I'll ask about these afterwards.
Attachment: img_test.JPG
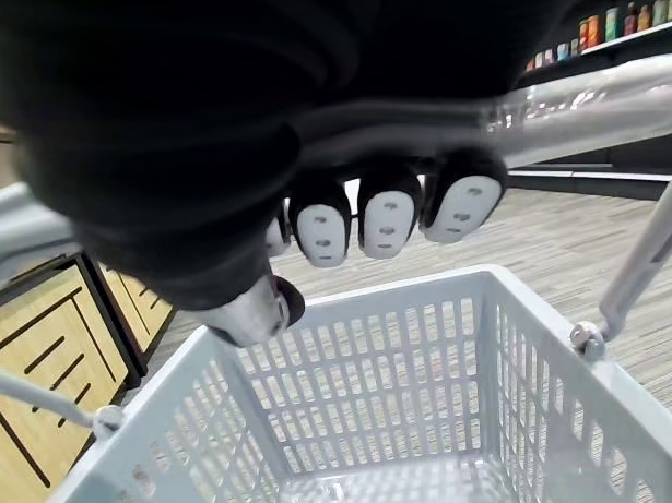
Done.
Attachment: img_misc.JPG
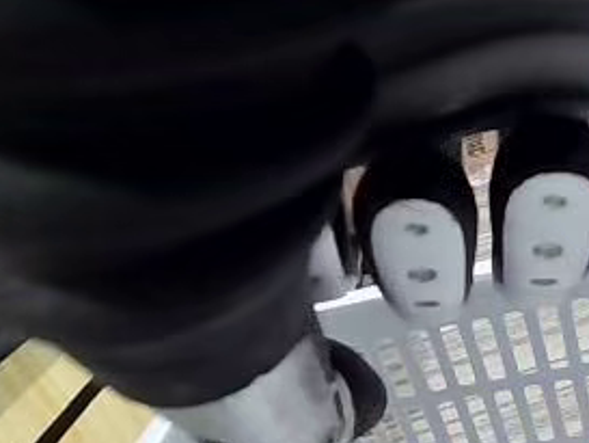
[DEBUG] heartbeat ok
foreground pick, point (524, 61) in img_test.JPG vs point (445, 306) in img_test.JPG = point (524, 61) in img_test.JPG
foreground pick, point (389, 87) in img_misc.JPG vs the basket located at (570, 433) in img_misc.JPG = point (389, 87) in img_misc.JPG
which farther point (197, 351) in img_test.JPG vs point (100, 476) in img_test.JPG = point (197, 351) in img_test.JPG
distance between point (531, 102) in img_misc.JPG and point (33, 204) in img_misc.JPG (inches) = 2.0
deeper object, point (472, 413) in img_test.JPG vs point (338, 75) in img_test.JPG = point (472, 413) in img_test.JPG
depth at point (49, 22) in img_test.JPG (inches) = 1.3
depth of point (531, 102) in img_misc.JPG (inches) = 2.9
